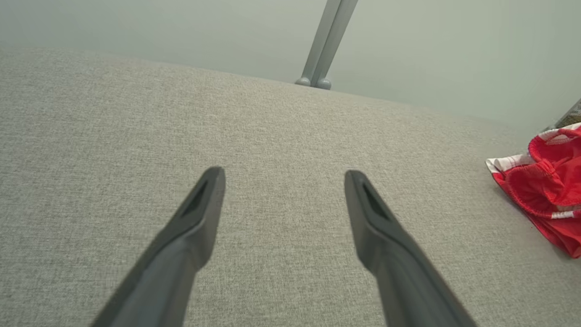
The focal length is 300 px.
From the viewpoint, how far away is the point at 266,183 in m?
0.238

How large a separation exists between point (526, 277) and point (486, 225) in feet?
0.170

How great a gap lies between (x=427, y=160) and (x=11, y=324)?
36.0 centimetres

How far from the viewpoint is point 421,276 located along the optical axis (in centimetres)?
7.2

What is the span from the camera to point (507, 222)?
0.978 feet

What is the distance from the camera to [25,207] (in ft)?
0.539

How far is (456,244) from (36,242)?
296mm

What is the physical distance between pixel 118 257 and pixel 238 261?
6.9cm

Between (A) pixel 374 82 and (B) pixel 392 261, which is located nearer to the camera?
(B) pixel 392 261

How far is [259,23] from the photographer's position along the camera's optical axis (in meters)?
0.604

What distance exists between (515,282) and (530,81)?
803 mm

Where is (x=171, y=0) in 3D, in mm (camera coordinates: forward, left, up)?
(518, 212, 292)

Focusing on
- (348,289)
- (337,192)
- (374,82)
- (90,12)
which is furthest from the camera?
(374,82)

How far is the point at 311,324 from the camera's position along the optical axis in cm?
17.4

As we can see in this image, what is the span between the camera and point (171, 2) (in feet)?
1.704

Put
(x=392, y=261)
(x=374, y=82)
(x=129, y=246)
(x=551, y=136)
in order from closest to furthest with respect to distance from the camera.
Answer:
(x=392, y=261), (x=129, y=246), (x=551, y=136), (x=374, y=82)

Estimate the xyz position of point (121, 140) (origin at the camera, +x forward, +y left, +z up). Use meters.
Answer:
(0.224, 0.130, 0.018)

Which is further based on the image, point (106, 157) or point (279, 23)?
point (279, 23)

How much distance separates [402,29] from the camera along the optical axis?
0.667m

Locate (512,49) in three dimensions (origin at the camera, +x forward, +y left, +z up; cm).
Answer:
(74.0, -54.6, 28.0)

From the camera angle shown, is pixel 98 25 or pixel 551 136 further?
pixel 98 25

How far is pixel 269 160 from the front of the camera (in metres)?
0.260

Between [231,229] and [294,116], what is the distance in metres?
0.163
